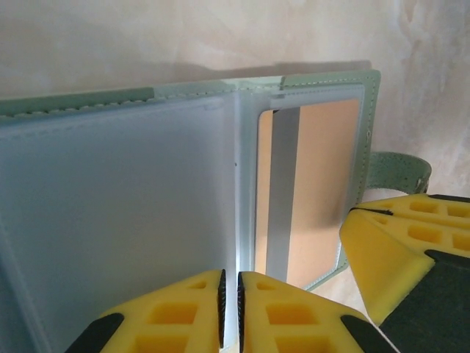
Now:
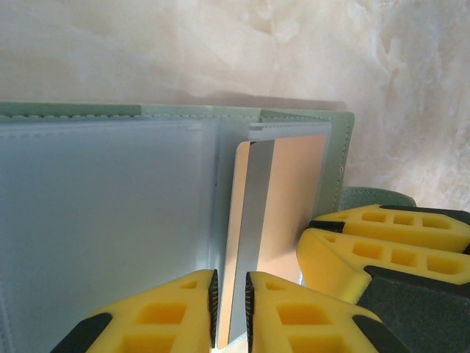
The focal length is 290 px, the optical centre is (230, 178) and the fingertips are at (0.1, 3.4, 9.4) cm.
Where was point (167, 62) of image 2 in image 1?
[163, 34]
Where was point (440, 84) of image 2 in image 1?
[464, 58]
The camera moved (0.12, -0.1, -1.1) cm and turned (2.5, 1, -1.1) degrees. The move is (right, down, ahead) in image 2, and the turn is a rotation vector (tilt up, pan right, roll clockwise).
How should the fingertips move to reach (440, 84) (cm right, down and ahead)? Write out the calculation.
Match in image 1: (464, 58)
Lens distortion: small
Without the rotation = (464, 58) rotated by (-2.5, -1, 1.1) degrees = (454, 78)
Disparity in x = 454 - 440 = 14 px
Pixels from centre = 454 - 230 = 224 px
Depth = (focal length * move right - pixels from centre * move ahead) / disparity = (290 * 0.12 - 224 * (-1.1)) / 14 = (34.8 - (-246.4)) / 14 = 281.2 / 14 = 20.1 cm
Right of the camera ≈ 14.8 cm
Down from the camera ≈ -6.6 cm
Offset = (right, down, depth) - fingertips = (14.8, -6.6, 20.1) - (0.1, 3.4, 9.4) = (14.7, -10.0, 10.7) cm
Between the fingers? no
